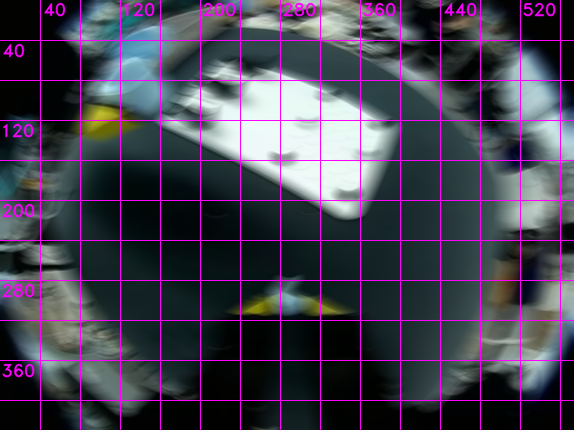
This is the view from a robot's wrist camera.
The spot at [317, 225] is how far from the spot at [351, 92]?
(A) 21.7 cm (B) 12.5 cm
(A) 21.7 cm
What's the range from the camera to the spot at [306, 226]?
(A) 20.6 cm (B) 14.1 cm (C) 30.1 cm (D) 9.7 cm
(A) 20.6 cm
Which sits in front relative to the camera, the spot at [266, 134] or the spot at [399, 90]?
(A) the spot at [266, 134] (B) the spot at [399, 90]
(A) the spot at [266, 134]
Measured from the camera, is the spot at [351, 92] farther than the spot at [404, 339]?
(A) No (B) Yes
(B) Yes
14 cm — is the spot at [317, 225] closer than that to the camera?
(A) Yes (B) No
(B) No
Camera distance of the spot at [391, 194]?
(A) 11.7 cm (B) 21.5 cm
(B) 21.5 cm
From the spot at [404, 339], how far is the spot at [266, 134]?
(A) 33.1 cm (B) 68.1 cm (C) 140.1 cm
(A) 33.1 cm
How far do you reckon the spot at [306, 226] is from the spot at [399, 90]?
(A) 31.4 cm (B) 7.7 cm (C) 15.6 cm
(A) 31.4 cm
